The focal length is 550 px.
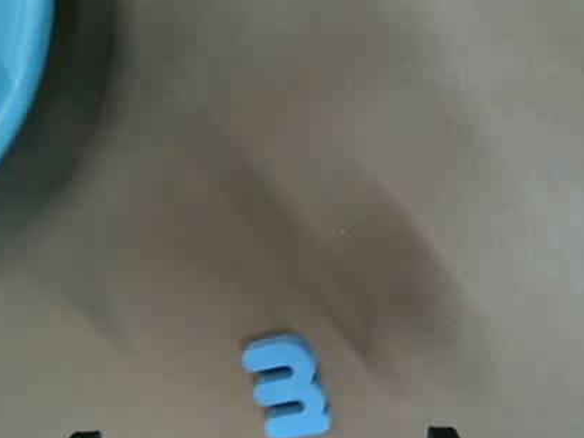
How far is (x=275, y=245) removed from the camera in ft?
0.619

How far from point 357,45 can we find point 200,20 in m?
0.052

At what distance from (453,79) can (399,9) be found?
27 mm

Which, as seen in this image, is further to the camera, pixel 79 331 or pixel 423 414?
pixel 79 331

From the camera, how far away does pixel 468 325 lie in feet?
0.593

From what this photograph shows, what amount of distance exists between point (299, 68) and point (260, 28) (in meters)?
0.017

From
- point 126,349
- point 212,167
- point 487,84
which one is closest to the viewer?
point 487,84

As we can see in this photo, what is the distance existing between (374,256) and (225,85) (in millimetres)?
75

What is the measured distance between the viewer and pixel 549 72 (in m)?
0.161

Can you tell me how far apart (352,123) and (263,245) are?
2.01 inches

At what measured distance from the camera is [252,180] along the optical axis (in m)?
0.186

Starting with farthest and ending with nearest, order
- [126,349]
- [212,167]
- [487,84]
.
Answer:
[126,349] → [212,167] → [487,84]

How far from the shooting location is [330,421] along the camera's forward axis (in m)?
0.192

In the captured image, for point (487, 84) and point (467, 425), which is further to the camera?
point (467, 425)

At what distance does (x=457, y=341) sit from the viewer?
0.599 ft

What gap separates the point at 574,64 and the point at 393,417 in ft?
0.426

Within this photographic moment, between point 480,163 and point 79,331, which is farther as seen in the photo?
point 79,331

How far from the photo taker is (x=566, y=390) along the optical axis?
0.586 feet

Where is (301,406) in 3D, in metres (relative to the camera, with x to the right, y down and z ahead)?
(0.004, 0.067, 0.195)

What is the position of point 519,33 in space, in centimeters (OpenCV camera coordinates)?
(6.7, -5.5, 16.1)

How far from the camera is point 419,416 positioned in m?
0.191

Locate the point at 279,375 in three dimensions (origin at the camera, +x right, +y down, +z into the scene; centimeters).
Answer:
(-0.4, 5.6, 19.4)

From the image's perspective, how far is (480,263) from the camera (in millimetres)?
176
